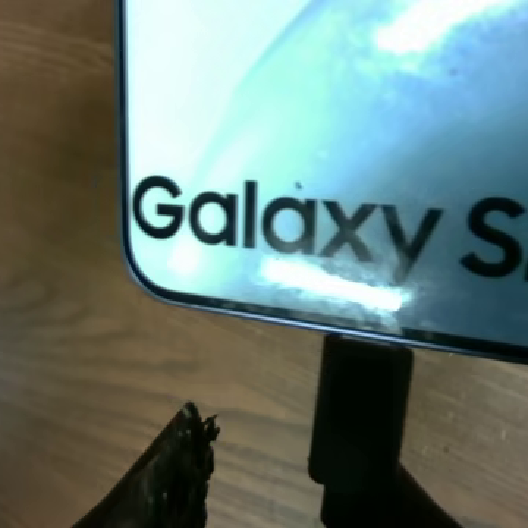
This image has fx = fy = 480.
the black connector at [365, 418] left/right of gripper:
right
